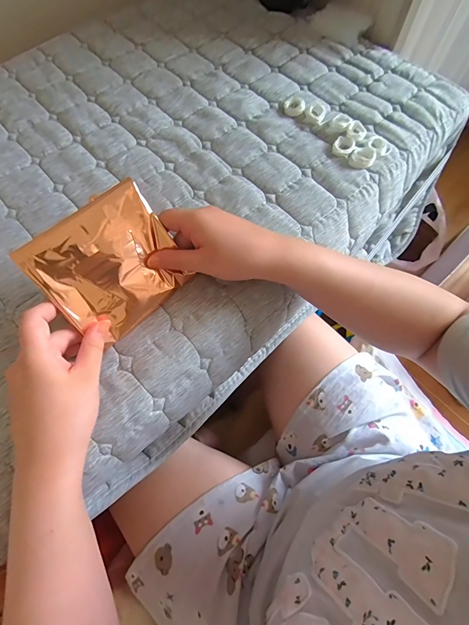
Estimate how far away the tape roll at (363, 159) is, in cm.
42.1
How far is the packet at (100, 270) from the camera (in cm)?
31.0
